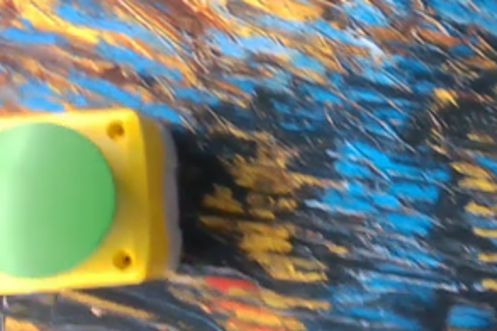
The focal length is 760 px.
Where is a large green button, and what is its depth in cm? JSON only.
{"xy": [34, 214], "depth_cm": 28.9}
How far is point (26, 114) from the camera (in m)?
0.379
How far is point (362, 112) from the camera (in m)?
0.384
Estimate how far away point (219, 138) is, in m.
0.380
